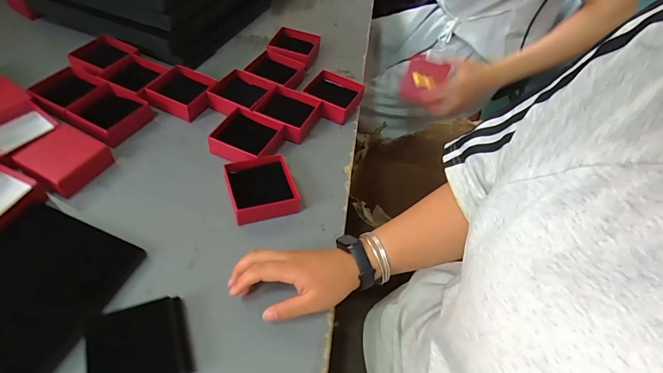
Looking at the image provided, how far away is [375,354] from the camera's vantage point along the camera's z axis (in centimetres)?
48.5

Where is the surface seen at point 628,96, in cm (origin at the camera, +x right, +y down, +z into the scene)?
(16.6, -5.0, 22.6)

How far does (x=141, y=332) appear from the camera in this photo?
1.129ft

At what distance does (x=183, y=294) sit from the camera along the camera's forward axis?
0.398m

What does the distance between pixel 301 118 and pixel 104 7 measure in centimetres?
47.8

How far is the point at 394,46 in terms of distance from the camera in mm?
1132

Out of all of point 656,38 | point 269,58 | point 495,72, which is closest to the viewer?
point 656,38

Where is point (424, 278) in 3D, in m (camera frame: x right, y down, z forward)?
(0.122, 0.124, 0.497)

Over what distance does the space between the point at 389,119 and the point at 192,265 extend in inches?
30.97

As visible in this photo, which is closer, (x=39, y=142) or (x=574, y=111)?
(x=574, y=111)

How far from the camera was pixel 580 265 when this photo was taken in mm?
222

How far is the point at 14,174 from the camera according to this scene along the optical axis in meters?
0.445

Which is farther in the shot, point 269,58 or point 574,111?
point 269,58

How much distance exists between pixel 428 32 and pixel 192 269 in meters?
0.973

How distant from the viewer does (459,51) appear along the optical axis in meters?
0.994

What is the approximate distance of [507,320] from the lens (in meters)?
0.247

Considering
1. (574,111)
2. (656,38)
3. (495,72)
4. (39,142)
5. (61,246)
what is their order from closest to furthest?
1. (656,38)
2. (574,111)
3. (61,246)
4. (39,142)
5. (495,72)

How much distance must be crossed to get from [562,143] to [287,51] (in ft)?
1.875

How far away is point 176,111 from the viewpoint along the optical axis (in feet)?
1.924

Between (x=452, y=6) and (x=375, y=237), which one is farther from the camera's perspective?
(x=452, y=6)

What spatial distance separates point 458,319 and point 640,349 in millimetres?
113

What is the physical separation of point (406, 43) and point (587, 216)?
1.001 m

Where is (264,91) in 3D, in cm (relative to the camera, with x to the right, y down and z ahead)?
(-12.7, -17.3, 66.4)
